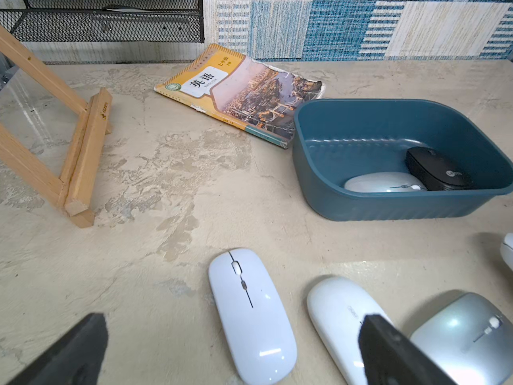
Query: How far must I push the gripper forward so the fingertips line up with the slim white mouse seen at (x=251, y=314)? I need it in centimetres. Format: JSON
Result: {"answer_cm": 8.8}
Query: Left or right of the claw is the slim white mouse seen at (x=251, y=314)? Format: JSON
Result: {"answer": "right"}
